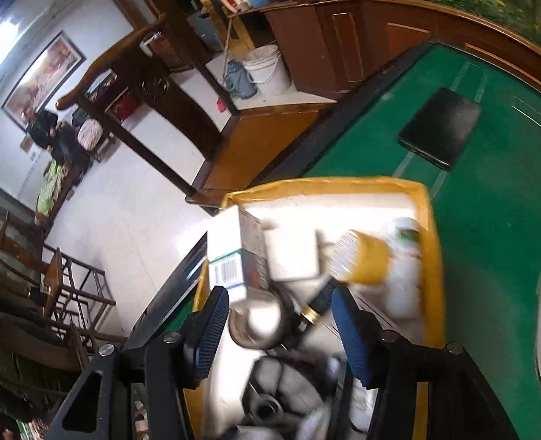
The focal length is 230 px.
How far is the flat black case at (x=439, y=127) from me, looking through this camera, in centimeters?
approx. 21.4 centimeters

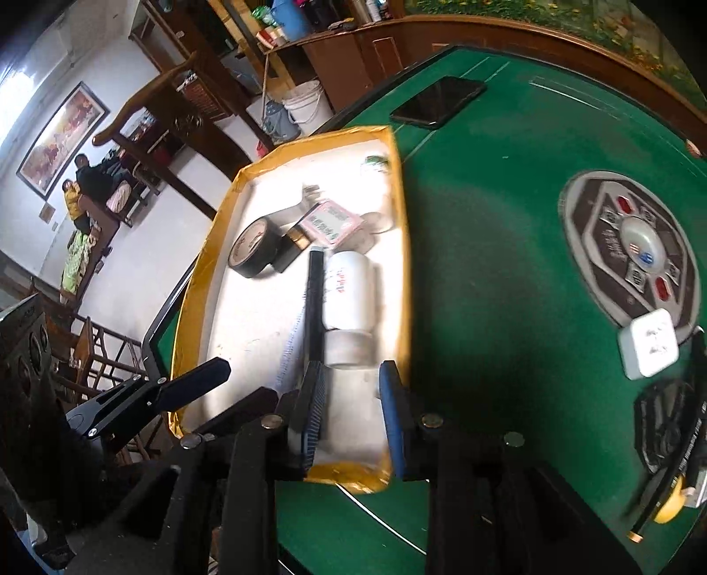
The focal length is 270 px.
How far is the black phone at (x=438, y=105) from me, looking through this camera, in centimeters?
approx. 27.0 centimeters

